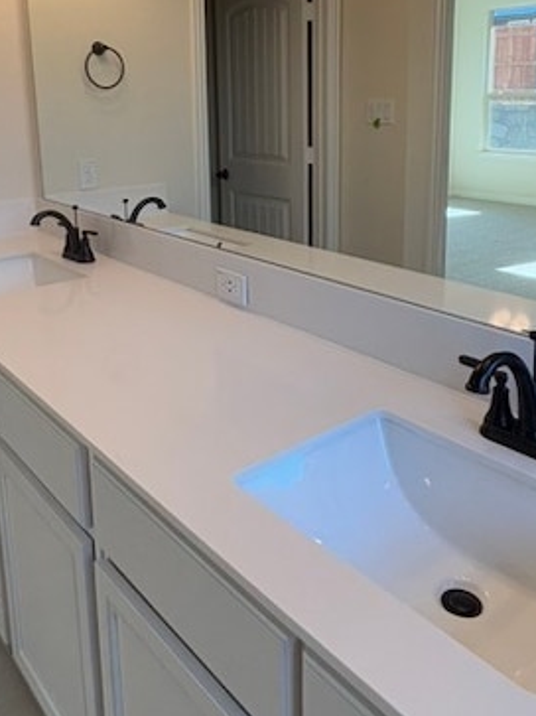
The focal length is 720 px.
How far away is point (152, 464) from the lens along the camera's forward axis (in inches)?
43.6

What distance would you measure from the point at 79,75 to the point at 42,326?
3.43 ft

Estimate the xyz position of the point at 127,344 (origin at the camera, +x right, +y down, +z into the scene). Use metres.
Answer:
(-0.31, -0.04, 1.57)

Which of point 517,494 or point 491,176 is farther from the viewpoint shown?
point 491,176

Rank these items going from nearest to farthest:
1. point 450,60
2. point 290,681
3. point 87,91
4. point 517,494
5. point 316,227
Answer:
point 290,681 < point 517,494 < point 450,60 < point 316,227 < point 87,91

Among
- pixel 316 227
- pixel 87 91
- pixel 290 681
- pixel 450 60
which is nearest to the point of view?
pixel 290 681

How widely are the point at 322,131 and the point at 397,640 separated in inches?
44.0

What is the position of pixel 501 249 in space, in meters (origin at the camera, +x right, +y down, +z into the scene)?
(0.43, -0.21, 1.34)

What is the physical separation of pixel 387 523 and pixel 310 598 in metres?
0.38

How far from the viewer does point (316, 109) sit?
1.60m

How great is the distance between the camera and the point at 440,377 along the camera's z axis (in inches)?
53.7

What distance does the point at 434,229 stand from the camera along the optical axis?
139 cm

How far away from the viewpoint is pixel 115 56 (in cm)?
212

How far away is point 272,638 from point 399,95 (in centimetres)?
102

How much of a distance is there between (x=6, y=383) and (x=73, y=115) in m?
1.22

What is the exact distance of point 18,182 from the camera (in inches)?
102

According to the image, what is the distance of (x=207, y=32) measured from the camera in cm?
180

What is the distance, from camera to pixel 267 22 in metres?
1.63

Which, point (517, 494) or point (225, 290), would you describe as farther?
point (225, 290)

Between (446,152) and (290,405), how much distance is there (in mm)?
579

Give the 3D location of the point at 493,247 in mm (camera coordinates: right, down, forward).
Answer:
(422, -218, 1352)

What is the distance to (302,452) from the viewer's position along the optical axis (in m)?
1.16

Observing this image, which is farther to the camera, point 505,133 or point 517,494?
point 505,133
